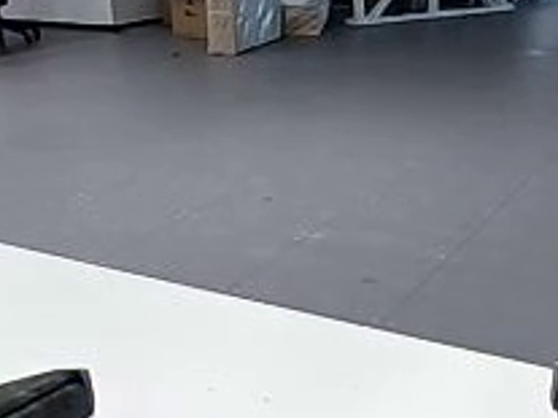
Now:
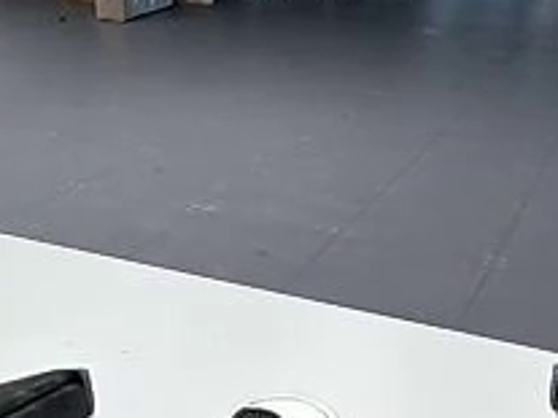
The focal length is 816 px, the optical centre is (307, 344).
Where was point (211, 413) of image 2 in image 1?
out of view
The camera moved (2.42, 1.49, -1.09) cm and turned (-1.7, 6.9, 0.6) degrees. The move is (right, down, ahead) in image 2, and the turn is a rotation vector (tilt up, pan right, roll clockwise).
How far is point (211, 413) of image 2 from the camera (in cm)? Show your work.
Same point in image 1: out of view, so can't triangulate
Depth ≈ 40.2 cm
